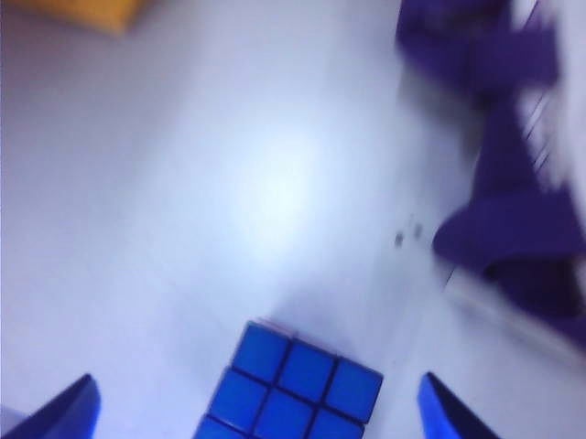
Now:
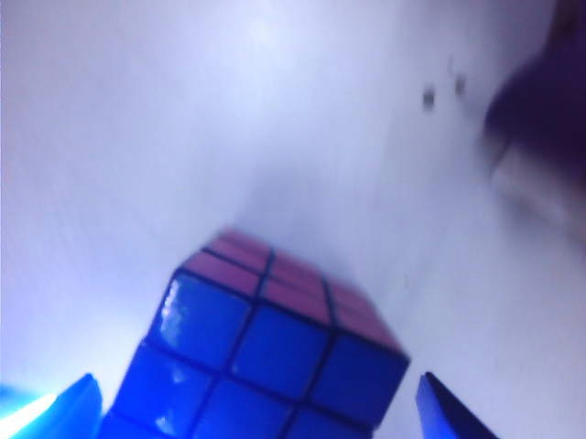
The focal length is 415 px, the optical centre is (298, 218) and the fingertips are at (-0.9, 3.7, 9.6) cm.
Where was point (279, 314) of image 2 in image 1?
[305, 347]
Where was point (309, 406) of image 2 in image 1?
[324, 407]
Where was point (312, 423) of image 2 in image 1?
[327, 419]
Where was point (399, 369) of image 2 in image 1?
[377, 383]
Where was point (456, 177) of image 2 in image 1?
[420, 289]
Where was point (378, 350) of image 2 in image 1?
[364, 371]
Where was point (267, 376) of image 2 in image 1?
[299, 387]
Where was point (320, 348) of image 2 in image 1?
[328, 369]
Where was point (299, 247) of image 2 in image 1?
[317, 331]
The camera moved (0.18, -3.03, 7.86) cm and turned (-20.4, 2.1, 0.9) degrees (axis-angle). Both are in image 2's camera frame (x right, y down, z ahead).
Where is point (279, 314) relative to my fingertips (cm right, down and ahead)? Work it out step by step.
Match in image 1: (305, 347)
Lens distortion: small
Without the rotation = (305, 347) rotated by (20.4, -2.1, -0.9) degrees = (290, 195)
Parallax in y = 195 - 314 = -119 px
Pixels from centre = 195 - 218 = -23 px
Depth = (focal length * move down - pixels from centre * move ahead) / parallax = (415 * (-3.03) - (-23) * 7.86) / (-119) = (-1257.45 - (-180.78)) / (-119) = -1076.67 / (-119) = 9.0 cm
Right of the camera = (x - centre x) * depth / focal length = (279 - 298) * 9.0 / 415 = -0.4 cm
Down from the camera = (y - centre y) * depth / focal length = (314 - 218) * 9.0 / 415 = 2.1 cm
From the fingertips = (right, down, depth) - fingertips = (-0.4, 2.1, 9.0) - (-0.9, 3.7, 9.6) = (0.5, -1.6, -0.6) cm
Between the fingers? maybe
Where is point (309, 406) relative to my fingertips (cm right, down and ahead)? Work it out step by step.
Match in image 1: (324, 407)
Lens distortion: small
Without the rotation = (324, 407) rotated by (20.4, -2.1, -0.9) degrees = (309, 247)
Parallax in y = 247 - 406 = -159 px
Pixels from centre = 247 - 218 = 29 px
Depth = (focal length * move down - pixels from centre * move ahead) / parallax = (415 * (-3.03) - 29 * 7.86) / (-159) = (-1257.45 - 227.94) / (-159) = -1485.39 / (-159) = 9.3 cm
Right of the camera = (x - centre x) * depth / focal length = (309 - 298) * 9.3 / 415 = 0.2 cm
Down from the camera = (y - centre y) * depth / focal length = (406 - 218) * 9.3 / 415 = 4.2 cm
From the fingertips = (right, down, depth) - fingertips = (0.2, 4.2, 9.3) - (-0.9, 3.7, 9.6) = (1.1, 0.5, -0.3) cm
Between the fingers? yes
